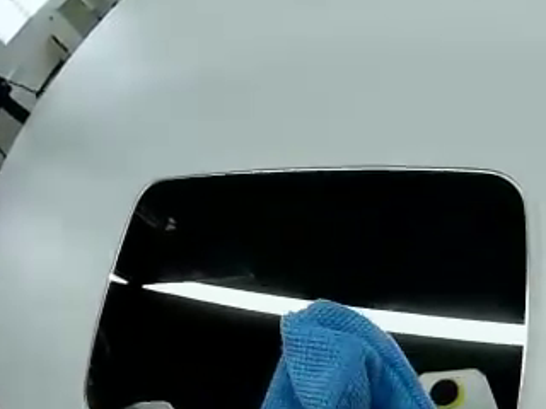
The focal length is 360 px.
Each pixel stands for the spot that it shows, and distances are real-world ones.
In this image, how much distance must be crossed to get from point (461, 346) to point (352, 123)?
0.411ft

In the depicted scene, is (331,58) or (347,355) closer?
(347,355)

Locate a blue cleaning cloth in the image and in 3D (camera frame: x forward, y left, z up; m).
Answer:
[340,375], at (0.085, -0.017, -0.045)

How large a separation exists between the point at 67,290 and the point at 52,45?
5.07 metres

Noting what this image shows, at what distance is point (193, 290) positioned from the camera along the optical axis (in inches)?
6.76

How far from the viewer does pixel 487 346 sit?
103mm

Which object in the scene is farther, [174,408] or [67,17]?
[67,17]

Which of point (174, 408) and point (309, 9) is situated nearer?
point (174, 408)

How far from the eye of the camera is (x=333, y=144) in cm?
18.4

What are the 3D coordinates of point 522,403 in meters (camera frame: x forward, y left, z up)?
(0.090, -0.087, -0.068)

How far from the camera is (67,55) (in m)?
3.98

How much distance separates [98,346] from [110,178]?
0.13 metres

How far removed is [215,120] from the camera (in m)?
0.24

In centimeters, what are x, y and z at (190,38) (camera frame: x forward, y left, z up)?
(33.4, 8.8, 17.1)

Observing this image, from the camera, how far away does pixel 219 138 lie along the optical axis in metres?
0.23

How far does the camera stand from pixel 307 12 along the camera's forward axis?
0.888 ft

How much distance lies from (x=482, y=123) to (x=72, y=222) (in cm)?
29.4

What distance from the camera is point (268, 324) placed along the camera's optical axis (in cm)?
14.6

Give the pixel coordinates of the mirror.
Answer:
(325,256)
